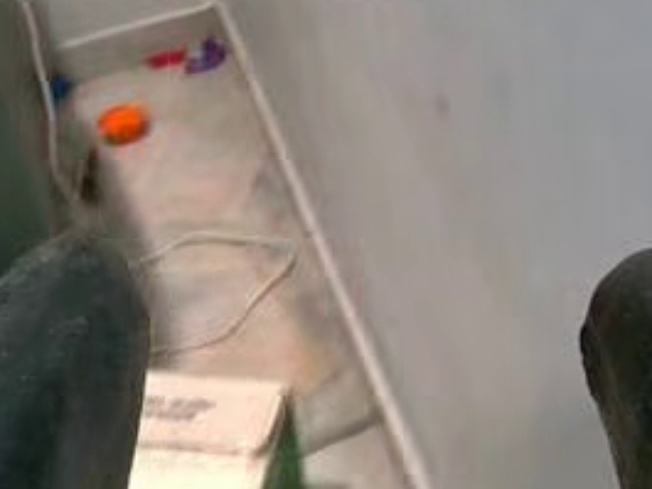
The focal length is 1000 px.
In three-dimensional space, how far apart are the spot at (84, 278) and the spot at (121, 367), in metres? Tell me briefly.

Approximately 0.009 m.

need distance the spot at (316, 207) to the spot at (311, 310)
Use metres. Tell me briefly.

0.123 m

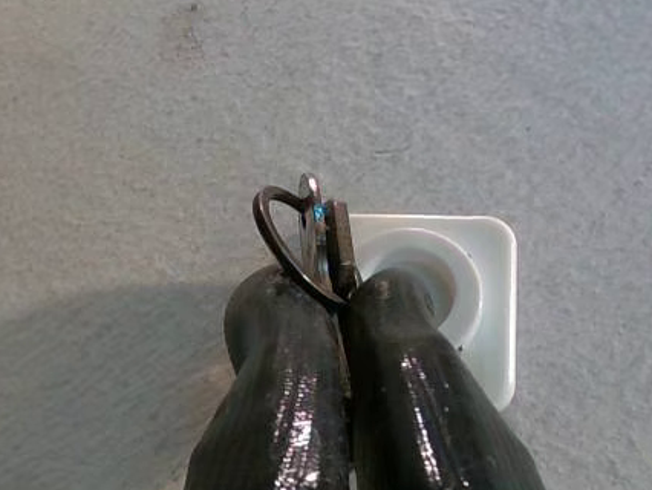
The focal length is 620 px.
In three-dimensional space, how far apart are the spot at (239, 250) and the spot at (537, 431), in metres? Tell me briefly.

Approximately 0.076 m.

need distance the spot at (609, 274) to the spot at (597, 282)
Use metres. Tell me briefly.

0.003 m

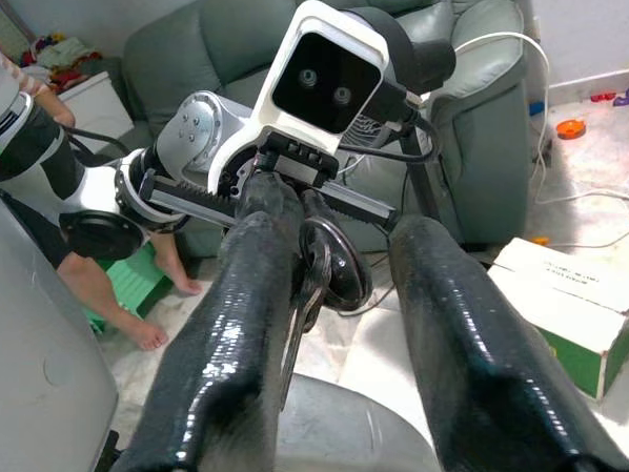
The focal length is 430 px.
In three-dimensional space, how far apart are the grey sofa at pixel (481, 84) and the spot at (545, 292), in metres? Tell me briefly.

Approximately 0.425 m.

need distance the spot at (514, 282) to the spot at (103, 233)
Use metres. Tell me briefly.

0.779 m

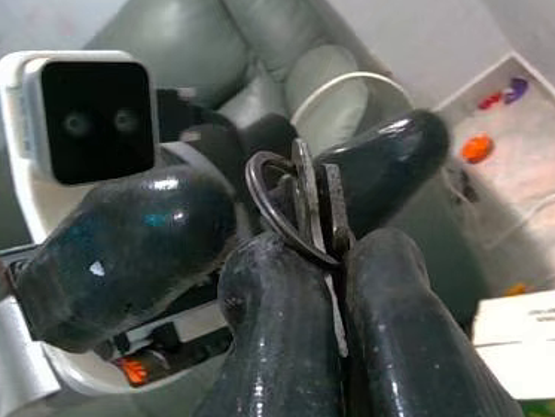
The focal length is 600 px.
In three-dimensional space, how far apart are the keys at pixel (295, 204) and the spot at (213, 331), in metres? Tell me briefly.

Approximately 0.094 m.

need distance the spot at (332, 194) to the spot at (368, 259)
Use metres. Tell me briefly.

0.027 m

